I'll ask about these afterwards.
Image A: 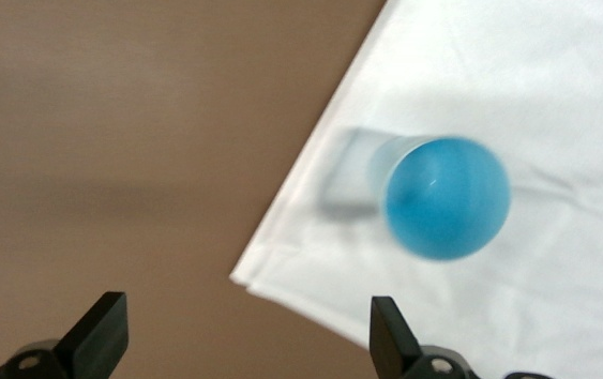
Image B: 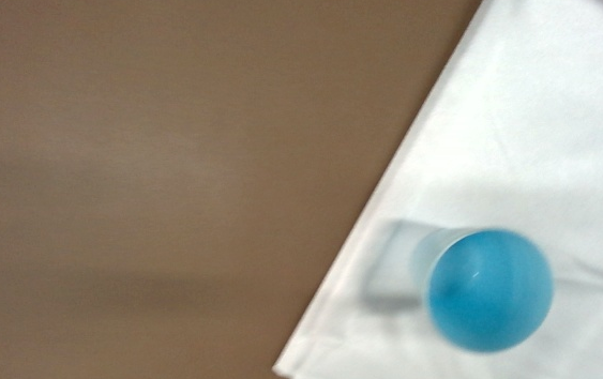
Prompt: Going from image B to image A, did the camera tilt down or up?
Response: Down

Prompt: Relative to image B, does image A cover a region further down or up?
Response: Down

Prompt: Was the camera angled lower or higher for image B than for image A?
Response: Higher

